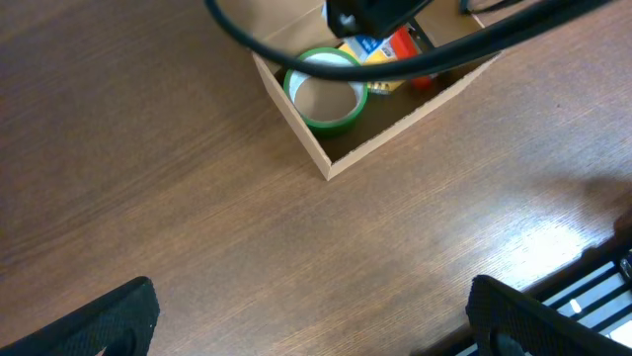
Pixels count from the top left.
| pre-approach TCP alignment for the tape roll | 12 millimeters to the right, then 39 millimeters up |
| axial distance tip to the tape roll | 300 millimeters |
